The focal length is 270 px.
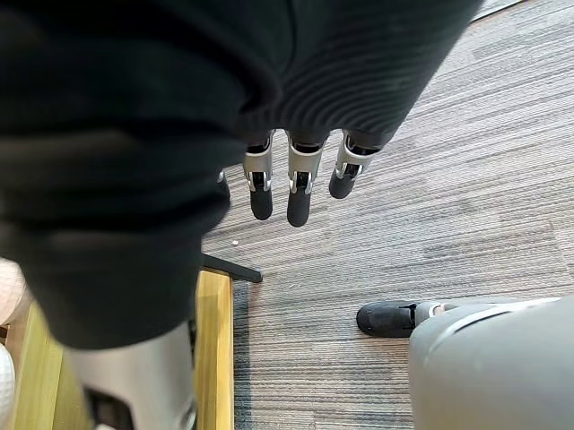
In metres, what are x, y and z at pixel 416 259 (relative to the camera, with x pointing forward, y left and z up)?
(0.528, -0.266, -0.067)

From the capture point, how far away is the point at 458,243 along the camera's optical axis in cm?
50.8

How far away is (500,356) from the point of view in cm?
11.1

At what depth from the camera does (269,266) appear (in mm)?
658

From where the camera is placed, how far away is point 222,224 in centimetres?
75.7

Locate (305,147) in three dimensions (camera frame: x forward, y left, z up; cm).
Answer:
(11.0, -1.0, 3.2)

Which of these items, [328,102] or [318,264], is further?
[318,264]

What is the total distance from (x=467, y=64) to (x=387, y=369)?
2.184 ft

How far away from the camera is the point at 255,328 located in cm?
63.1

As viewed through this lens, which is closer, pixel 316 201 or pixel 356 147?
pixel 356 147

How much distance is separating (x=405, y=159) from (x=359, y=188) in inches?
4.52

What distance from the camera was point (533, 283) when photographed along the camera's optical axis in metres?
0.448

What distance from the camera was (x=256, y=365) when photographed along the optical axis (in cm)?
60.5

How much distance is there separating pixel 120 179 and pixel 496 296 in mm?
594

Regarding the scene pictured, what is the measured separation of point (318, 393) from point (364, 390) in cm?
9.0

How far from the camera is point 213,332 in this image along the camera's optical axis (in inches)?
21.52

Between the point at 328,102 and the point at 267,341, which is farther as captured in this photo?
the point at 267,341

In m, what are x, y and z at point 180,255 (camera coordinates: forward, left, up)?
(0.054, 0.020, -0.006)

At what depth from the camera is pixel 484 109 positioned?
0.552 meters

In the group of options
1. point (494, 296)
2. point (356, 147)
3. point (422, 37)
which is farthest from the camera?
point (494, 296)

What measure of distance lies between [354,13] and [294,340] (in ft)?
2.005

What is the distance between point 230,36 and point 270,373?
0.652m

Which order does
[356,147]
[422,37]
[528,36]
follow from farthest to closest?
[528,36], [356,147], [422,37]
